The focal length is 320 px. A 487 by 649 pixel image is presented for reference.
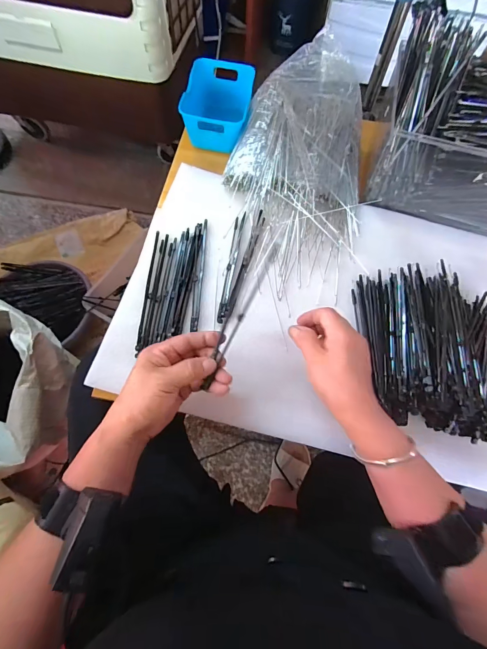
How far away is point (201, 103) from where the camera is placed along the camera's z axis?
576 mm

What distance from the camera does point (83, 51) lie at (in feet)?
2.788

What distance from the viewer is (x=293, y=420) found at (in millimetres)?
387

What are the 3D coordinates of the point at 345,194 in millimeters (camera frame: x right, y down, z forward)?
(155, -196, 490)

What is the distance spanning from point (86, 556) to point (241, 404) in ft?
0.682

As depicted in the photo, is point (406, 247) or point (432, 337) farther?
point (406, 247)

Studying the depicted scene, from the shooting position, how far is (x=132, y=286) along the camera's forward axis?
43.3 centimetres

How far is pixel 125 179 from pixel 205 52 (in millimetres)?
524

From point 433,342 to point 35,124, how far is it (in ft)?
4.779

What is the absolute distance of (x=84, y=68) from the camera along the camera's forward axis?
2.896 feet

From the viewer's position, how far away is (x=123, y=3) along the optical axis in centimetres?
73.9

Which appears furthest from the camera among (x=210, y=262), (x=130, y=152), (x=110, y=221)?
(x=130, y=152)

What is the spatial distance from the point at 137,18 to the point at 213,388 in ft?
3.000

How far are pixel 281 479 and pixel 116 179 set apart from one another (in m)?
1.139

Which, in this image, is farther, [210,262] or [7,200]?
[7,200]

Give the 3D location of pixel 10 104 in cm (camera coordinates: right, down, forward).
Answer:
(-77.6, -73.3, 108.1)

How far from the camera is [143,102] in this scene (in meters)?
1.124

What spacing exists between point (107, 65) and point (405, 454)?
1.119m

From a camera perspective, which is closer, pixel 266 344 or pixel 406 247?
pixel 266 344

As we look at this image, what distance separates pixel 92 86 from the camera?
1103mm

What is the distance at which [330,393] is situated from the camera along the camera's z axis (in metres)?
0.313

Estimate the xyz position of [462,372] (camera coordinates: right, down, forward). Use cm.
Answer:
(24.8, 5.5, 36.6)

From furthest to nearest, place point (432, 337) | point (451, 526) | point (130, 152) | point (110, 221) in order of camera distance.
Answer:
point (130, 152) > point (110, 221) > point (432, 337) > point (451, 526)
